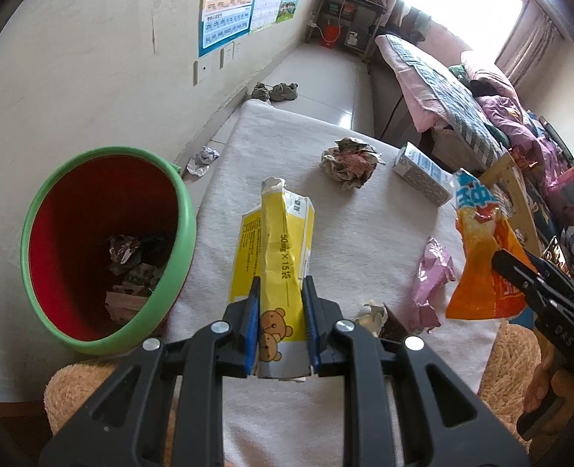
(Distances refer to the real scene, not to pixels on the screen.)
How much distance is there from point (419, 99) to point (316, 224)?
712mm

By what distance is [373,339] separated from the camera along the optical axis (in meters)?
0.072

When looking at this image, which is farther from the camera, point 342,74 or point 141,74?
point 342,74

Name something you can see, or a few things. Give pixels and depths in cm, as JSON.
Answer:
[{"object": "pink wrapper", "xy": [434, 275], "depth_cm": 21.3}, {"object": "white-covered table", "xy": [285, 141], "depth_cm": 30.4}, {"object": "blue-white carton", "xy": [423, 175], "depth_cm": 30.4}, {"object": "flattened yellow box", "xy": [281, 249], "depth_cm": 11.7}, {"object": "small dark wrapper", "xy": [382, 320], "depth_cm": 19.8}, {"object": "crumpled paper ball", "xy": [350, 165], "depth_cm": 24.4}]

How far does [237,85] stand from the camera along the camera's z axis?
2.925ft

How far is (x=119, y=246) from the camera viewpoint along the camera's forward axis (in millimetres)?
334

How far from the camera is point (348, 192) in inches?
11.40

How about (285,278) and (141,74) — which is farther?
(141,74)

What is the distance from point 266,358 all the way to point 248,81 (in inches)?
48.27

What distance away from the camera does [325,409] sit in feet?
0.558

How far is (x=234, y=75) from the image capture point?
31.43 inches

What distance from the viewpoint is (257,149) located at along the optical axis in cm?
28.6

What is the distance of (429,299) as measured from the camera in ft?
0.664

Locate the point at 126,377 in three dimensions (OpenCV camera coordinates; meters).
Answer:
(-0.051, 0.047, 0.049)

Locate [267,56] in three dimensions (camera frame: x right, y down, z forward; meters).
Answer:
(-0.113, -1.046, 1.055)

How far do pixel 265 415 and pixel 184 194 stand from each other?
0.223m

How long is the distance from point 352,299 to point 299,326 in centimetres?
15.0

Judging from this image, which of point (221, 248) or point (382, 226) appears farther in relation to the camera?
point (382, 226)
